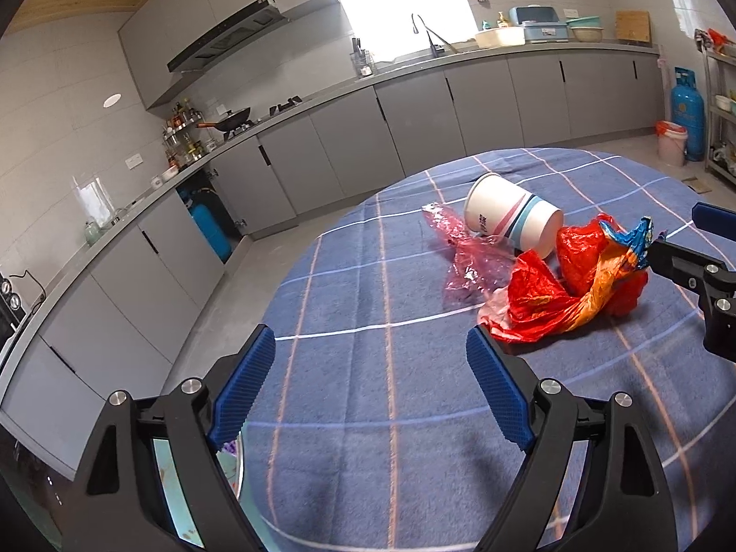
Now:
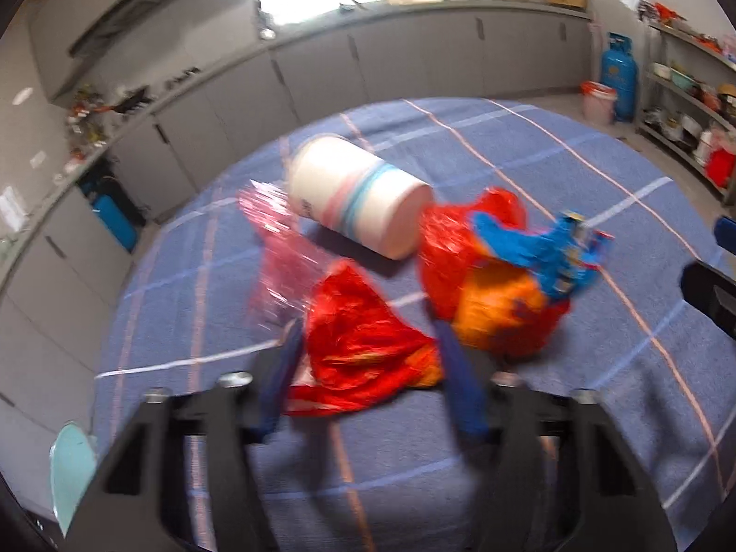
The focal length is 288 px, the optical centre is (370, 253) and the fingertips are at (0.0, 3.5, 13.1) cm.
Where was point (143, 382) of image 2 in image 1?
[323, 344]
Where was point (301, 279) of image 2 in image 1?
[484, 268]
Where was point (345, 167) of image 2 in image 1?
[511, 196]
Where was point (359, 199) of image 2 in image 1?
[521, 217]
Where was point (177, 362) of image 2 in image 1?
[368, 327]
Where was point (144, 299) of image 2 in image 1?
[313, 283]
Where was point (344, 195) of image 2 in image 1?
[512, 214]
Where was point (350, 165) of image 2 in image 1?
[513, 195]
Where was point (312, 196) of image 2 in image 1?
[487, 214]
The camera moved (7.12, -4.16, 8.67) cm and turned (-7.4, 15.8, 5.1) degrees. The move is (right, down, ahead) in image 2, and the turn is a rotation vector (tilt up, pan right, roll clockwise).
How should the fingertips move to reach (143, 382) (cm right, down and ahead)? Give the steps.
Match in image 1: (323, 344)
Lens distortion: too large to triangulate
Estimated depth ≈ 15.0 cm
Right of the camera ≈ -17.2 cm
Down from the camera ≈ 9.8 cm
From the fingertips = (right, down, depth) - fingertips = (-17.2, 9.8, 15.0) - (0.0, 3.5, 13.1) = (-17.2, 6.3, 1.9) cm
Would closing now pinch that exact spot? no
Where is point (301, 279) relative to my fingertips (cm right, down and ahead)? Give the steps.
Match in image 1: (484, 268)
Lens distortion: too large to triangulate
Estimated depth ≈ 16.7 cm
Right of the camera = (x - centre x) · depth / focal length = (301 - 370) · 16.7 / 288 = -4.0 cm
Down from the camera = (y - centre y) · depth / focal length = (279 - 253) · 16.7 / 288 = 1.5 cm
From the fingertips = (right, down, depth) - fingertips = (-4.0, 1.5, 16.7) - (0.0, 3.5, 13.1) = (-4.0, -2.0, 3.6) cm
Would closing now pinch that exact spot? no
